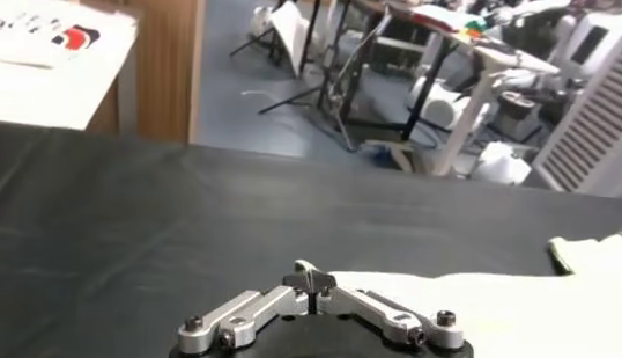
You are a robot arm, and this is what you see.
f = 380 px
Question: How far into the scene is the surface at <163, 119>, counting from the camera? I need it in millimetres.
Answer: Relative to the camera, the surface at <163, 119> sits at a depth of 972 millimetres.

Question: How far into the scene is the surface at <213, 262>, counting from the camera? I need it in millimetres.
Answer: Relative to the camera, the surface at <213, 262> sits at a depth of 326 millimetres.

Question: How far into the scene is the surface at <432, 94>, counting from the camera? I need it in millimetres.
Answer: Relative to the camera, the surface at <432, 94> sits at a depth of 2862 millimetres.

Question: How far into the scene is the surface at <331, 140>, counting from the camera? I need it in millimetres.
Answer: Relative to the camera, the surface at <331, 140> sits at a depth of 2312 millimetres.

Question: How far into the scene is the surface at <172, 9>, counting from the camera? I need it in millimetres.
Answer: Relative to the camera, the surface at <172, 9> sits at a depth of 829 millimetres.

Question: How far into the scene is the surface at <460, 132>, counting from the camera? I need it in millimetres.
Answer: Relative to the camera, the surface at <460, 132> sits at a depth of 1834 millimetres.

